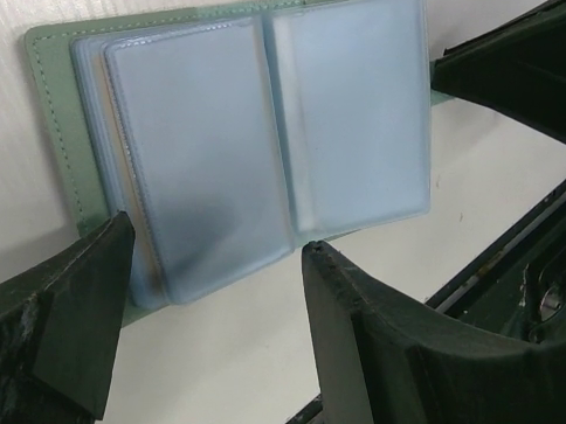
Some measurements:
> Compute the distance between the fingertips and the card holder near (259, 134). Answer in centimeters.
About 4.9 centimetres
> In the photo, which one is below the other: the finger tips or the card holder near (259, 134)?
The finger tips
